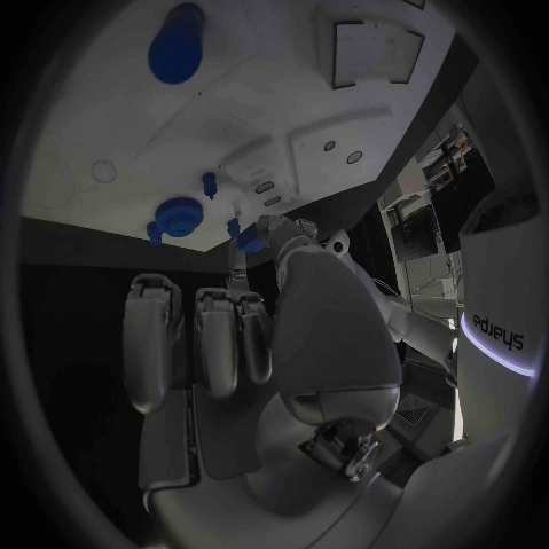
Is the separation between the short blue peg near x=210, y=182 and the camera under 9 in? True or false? true
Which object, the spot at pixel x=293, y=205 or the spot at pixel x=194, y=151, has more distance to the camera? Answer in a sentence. As for the spot at pixel x=293, y=205 and the spot at pixel x=194, y=151, the farther away is the spot at pixel x=293, y=205.
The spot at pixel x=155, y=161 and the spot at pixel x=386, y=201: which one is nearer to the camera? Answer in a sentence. Of the spot at pixel x=155, y=161 and the spot at pixel x=386, y=201, the lower depth value goes to the spot at pixel x=155, y=161.
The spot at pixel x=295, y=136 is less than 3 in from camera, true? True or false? false
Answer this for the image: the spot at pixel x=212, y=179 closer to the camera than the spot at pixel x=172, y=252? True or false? true
